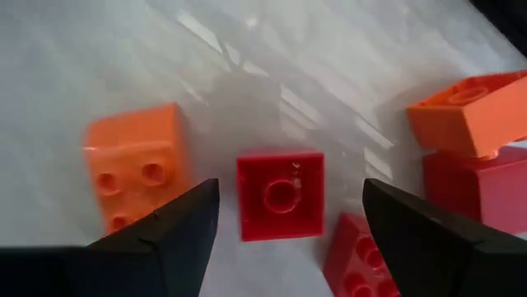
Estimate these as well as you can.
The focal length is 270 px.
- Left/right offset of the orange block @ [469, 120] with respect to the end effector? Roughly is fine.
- Right by 6 cm
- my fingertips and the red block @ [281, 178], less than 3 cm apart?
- Yes
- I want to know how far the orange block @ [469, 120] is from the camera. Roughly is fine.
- 9 cm
